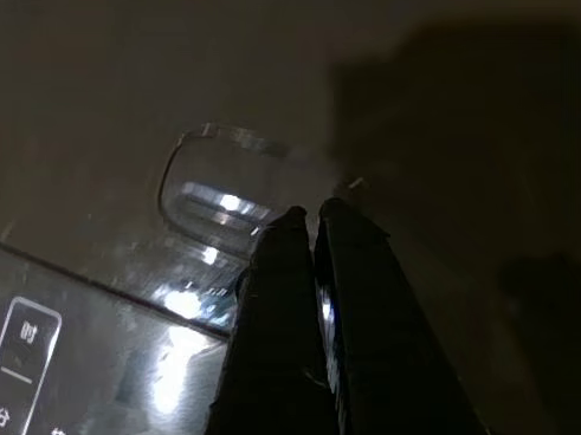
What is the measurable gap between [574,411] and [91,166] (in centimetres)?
15.7

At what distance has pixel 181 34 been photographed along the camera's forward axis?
23.8 cm

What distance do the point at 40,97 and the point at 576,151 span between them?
16.5cm

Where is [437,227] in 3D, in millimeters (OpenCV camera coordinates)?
(39, 3, 206)

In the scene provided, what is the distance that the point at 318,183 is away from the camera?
0.709ft

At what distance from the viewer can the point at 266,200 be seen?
0.219 meters

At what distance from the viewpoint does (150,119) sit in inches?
9.25

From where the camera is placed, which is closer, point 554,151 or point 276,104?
point 554,151

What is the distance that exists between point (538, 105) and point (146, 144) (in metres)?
0.114

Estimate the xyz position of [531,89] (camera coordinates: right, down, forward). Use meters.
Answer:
(0.064, -0.034, 0.207)

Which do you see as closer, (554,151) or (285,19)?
(554,151)

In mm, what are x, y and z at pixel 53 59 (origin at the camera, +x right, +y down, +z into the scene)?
(-78, -52, 249)

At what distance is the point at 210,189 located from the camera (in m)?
0.225

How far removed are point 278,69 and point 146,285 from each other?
0.248 feet

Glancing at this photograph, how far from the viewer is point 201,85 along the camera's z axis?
232 millimetres

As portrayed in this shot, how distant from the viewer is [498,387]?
0.196m

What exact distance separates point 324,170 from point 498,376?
73 millimetres

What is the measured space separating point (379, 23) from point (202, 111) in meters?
0.058

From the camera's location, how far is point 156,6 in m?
0.243

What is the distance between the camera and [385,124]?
0.214m
